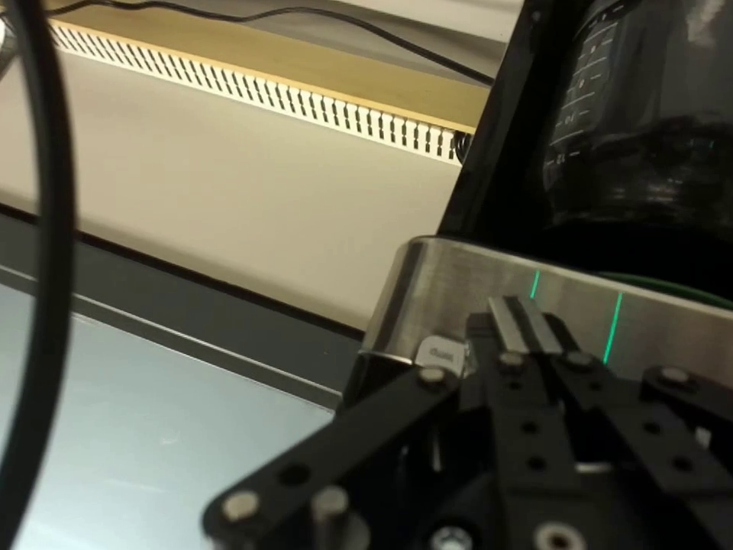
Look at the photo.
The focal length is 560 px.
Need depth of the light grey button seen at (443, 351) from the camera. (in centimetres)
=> 18.6
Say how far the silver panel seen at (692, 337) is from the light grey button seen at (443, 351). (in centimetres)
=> 7.6
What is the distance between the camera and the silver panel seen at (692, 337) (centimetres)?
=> 15.5
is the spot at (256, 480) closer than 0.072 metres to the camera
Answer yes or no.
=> no
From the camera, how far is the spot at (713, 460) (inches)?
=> 3.4
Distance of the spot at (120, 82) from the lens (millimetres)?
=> 720
